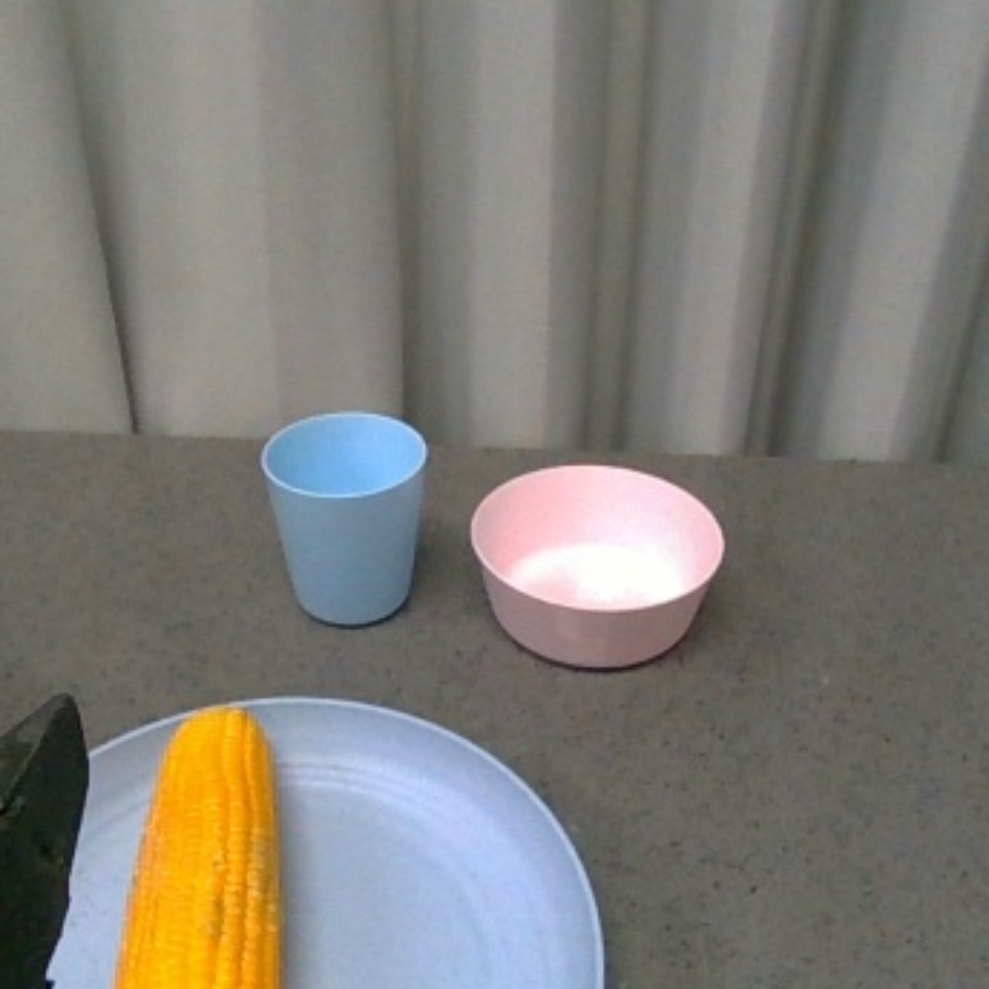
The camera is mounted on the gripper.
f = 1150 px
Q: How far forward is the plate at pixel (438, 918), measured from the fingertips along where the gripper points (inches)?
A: 7.8 in.
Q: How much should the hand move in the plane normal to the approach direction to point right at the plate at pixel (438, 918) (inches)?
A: Left 0.3 in; down 10.8 in.
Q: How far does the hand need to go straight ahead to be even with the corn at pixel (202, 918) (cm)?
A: 16.5 cm.
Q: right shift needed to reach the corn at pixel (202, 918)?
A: No.
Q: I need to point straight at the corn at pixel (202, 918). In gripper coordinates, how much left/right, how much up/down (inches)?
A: Left 3.3 in; down 9.2 in.
